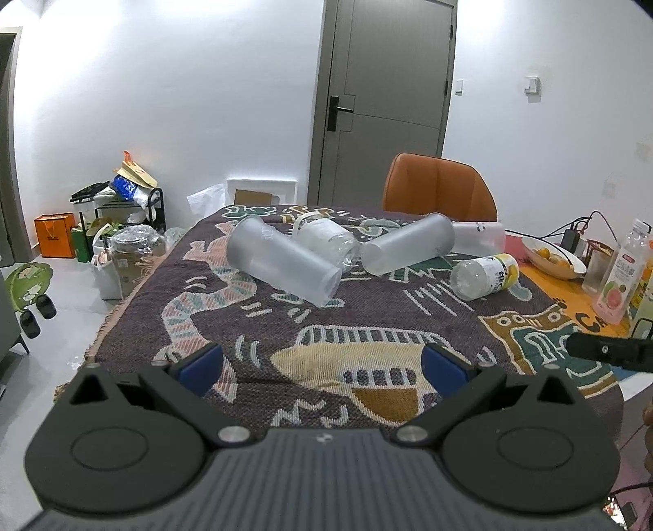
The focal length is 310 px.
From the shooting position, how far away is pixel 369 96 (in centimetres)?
165.8

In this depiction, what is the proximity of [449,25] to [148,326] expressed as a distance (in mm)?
2311

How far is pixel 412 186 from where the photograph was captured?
986 mm

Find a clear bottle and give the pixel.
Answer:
(328, 242)

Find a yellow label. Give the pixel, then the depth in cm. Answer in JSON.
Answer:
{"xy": [485, 275], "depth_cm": 40.9}

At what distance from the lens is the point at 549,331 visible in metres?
0.37

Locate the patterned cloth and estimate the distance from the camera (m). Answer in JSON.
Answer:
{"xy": [367, 326], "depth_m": 0.364}

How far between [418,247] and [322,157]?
1509 millimetres

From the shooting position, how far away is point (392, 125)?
5.766ft

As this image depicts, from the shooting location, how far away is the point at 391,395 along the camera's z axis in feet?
0.90

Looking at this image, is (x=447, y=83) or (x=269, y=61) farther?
(x=447, y=83)

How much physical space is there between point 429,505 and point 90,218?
2408 millimetres

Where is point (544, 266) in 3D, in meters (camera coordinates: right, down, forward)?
(0.521, -0.016, 0.579)

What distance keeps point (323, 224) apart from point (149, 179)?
5.677ft

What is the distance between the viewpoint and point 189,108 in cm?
157.2

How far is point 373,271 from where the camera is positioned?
1.556 ft

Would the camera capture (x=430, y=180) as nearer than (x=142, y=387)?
No

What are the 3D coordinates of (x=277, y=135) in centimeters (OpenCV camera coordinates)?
(-28.8, -85.4, 173.6)

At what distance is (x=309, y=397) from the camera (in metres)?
0.26

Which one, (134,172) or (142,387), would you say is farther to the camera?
(134,172)
